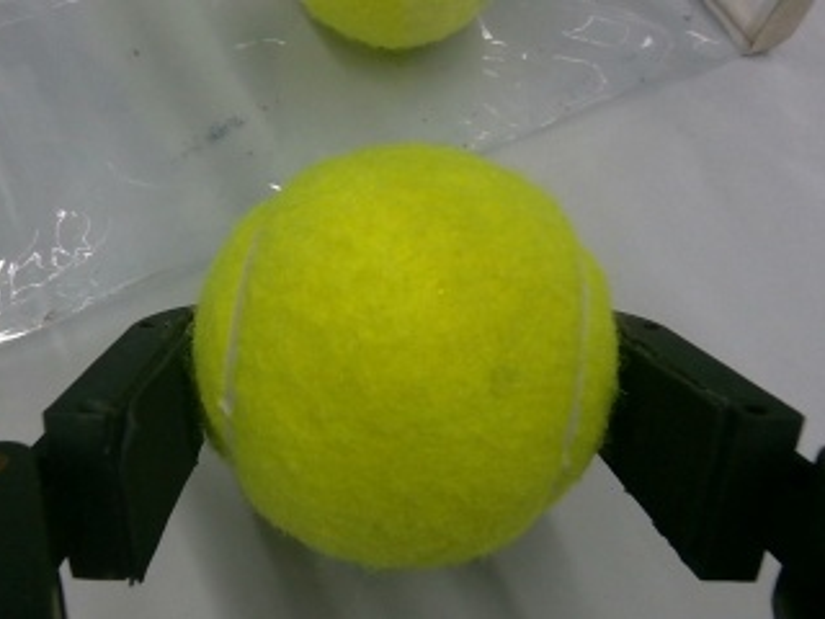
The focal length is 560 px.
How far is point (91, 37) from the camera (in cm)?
16.0
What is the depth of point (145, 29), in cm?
16.2
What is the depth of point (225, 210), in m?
0.140
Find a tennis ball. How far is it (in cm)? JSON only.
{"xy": [403, 326], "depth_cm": 5.4}
